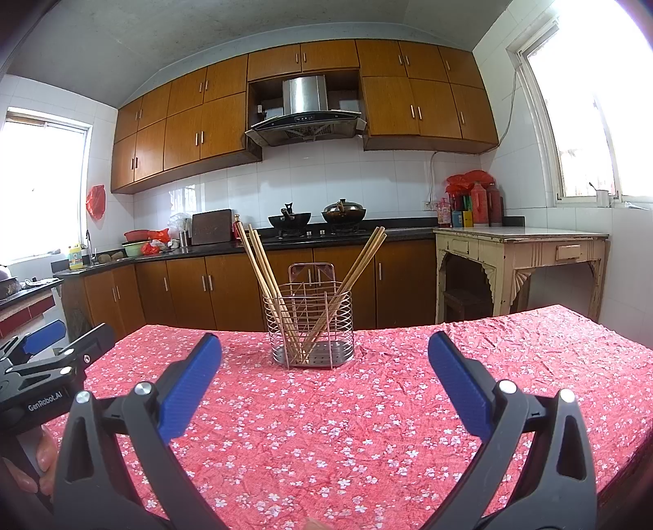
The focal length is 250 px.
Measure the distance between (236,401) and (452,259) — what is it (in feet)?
4.700

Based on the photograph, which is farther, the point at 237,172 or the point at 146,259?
the point at 237,172

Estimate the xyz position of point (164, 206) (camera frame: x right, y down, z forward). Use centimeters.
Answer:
(-163.6, -60.5, 211.3)

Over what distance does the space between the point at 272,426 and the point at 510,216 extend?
6.820 ft

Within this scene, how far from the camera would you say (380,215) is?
201.2cm

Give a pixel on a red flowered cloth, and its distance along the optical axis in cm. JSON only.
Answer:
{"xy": [347, 416], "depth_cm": 27.5}

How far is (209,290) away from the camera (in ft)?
5.281

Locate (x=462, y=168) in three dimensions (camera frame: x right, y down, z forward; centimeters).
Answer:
(123.0, -88.3, 189.7)

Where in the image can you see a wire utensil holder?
(310, 325)

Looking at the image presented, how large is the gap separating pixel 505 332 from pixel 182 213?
249.2cm

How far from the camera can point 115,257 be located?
5.928 ft

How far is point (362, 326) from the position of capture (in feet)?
5.252

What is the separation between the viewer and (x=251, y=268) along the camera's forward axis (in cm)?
156.4

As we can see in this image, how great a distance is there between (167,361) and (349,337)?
14.49 inches

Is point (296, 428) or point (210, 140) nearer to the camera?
point (296, 428)

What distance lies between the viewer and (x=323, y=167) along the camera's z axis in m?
1.977

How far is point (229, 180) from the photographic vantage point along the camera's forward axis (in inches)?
80.22

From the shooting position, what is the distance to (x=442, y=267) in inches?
54.44

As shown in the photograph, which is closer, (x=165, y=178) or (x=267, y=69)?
(x=267, y=69)
